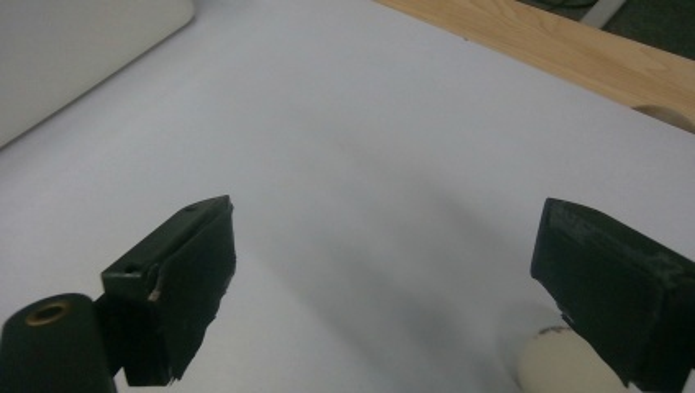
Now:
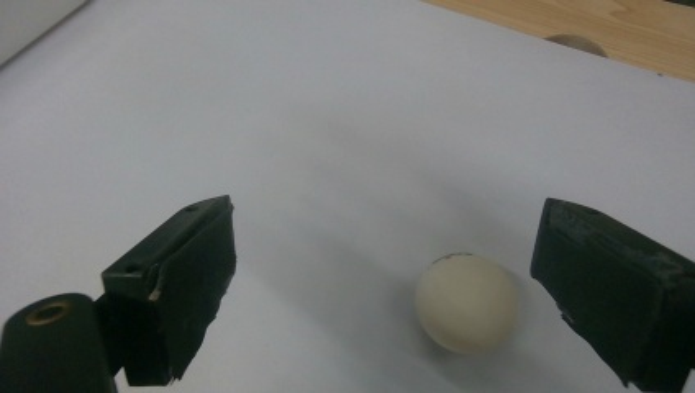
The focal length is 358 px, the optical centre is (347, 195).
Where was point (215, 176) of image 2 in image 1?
[310, 210]
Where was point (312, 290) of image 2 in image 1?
[404, 338]
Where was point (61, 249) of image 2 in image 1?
hidden
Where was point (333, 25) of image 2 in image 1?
[426, 74]
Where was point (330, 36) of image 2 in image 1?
[423, 85]
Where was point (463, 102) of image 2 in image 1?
[555, 168]
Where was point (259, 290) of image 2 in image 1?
[353, 331]
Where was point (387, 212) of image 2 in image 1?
[479, 269]
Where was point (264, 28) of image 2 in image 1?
[359, 68]
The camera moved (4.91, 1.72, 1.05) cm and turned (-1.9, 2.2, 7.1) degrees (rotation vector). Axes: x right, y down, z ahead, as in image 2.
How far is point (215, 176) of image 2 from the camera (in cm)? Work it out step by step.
Match in image 1: (310, 210)
Lens distortion: small
Without the rotation = (310, 210) rotated by (1.9, -2.2, -7.1) degrees = (298, 204)
Parallax in x = 298 - 215 = 83 px
Pixels from centre = 298 - 347 = -49 px
Depth = (focal length * move right - pixels from centre * move ahead) / parallax = (358 * 4.91 - (-49) * 1.05) / 83 = (1757.78 - (-51.45)) / 83 = 1809.23 / 83 = 21.8 cm
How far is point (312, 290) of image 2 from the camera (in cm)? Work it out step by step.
Match in image 1: (404, 338)
Lens distortion: small
Without the rotation = (404, 338) rotated by (1.9, -2.2, -7.1) degrees = (406, 316)
Parallax in x = 406 - 312 = 94 px
Pixels from centre = 406 - 347 = 59 px
Depth = (focal length * move right - pixels from centre * move ahead) / parallax = (358 * 4.91 - 59 * 1.05) / 94 = (1757.78 - 61.95) / 94 = 1695.83 / 94 = 18.0 cm
